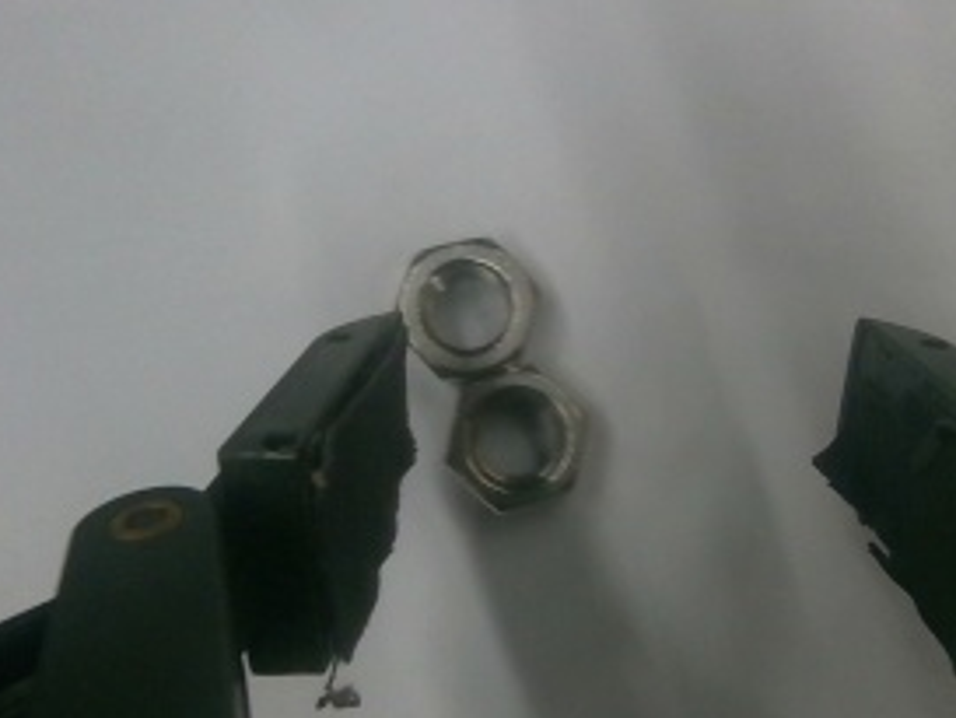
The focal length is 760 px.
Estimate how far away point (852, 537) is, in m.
0.127
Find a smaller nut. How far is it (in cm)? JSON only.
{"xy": [516, 450], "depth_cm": 12.7}
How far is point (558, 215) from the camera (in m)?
0.132
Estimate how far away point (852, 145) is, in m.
0.134
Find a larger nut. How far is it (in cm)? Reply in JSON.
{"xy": [470, 299], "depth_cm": 12.9}
